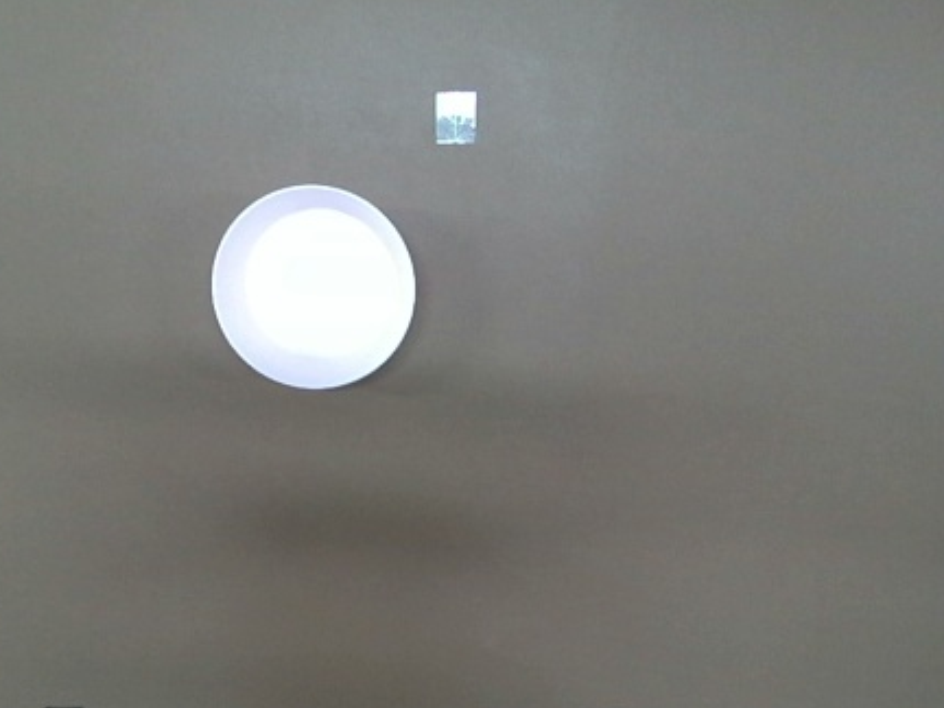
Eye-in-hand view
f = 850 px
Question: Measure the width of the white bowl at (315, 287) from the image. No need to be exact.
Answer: Somewhere near 13 cm.

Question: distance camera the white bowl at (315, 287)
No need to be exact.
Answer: Roughly 55 cm.

